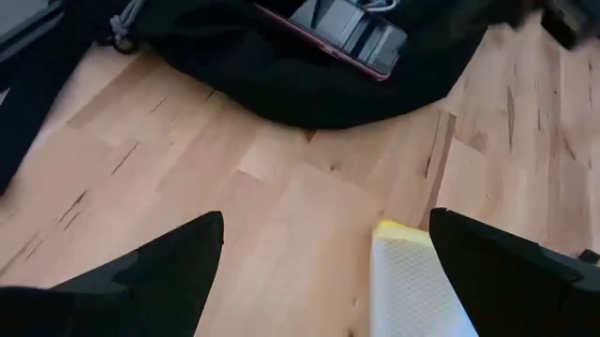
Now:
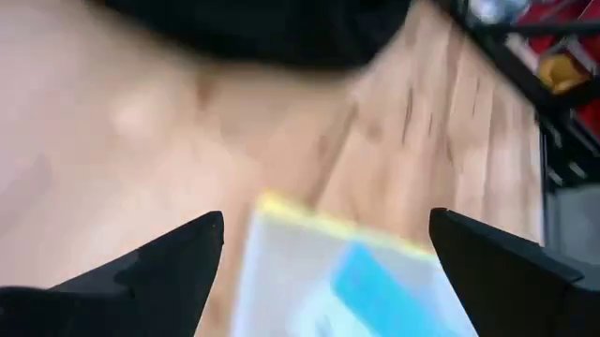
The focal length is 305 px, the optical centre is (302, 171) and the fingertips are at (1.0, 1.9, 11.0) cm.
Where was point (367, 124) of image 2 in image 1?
[467, 135]
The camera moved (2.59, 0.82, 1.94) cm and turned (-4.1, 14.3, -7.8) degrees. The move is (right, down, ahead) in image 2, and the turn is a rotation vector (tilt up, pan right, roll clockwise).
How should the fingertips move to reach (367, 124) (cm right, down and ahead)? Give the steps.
In image 1: (467, 135)
Lens distortion: small, but the parallax is too slight for a reliable depth
Depth ≈ 34.2 cm
Right of the camera = (x - centre x) · depth / focal length = (367 - 302) · 34.2 / 305 = 7.3 cm
Down from the camera = (y - centre y) · depth / focal length = (124 - 171) · 34.2 / 305 = -5.3 cm
From the fingertips = (right, down, depth) - fingertips = (7.3, -5.3, 34.2) - (1.0, 1.9, 11.0) = (6.3, -7.2, 23.2) cm
If I closed now, would that point be between the fingertips? no
